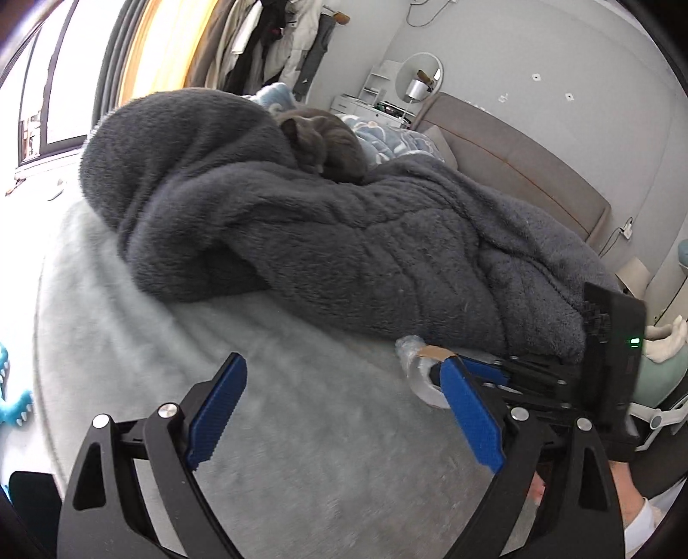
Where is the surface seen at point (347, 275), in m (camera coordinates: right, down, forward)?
(0.004, -0.008, 0.222)

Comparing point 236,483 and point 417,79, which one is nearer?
point 236,483

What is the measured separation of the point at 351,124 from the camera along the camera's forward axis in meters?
0.749

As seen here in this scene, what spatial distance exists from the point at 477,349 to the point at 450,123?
183.4 centimetres

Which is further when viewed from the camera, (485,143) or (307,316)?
(485,143)

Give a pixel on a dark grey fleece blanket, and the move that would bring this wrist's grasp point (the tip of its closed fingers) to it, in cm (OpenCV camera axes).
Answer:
(344, 241), offset (0.3, -7.3, 10.0)

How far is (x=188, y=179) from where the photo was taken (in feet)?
0.539

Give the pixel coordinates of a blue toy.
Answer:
(13, 404)

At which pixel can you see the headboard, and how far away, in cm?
(516, 164), 130.2 cm

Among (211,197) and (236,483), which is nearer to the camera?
(236,483)

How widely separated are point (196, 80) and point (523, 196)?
6.743 ft

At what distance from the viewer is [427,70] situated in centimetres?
171.2

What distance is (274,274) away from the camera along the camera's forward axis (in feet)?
0.635

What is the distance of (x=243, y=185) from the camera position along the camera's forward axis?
16.1 centimetres

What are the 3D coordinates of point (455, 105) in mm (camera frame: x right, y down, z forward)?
(850, -1350, 1519)

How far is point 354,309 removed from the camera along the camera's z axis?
23.1cm

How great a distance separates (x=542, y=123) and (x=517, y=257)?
1.811 m

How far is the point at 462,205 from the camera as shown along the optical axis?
1.231 ft

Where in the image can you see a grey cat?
(323, 142)

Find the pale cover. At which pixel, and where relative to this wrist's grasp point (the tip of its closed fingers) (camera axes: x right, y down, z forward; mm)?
[258, 344], offset (-70, 15, 82)

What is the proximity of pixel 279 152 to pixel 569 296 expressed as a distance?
0.404 metres

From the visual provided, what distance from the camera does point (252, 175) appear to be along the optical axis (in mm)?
171

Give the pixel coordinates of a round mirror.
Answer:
(419,78)
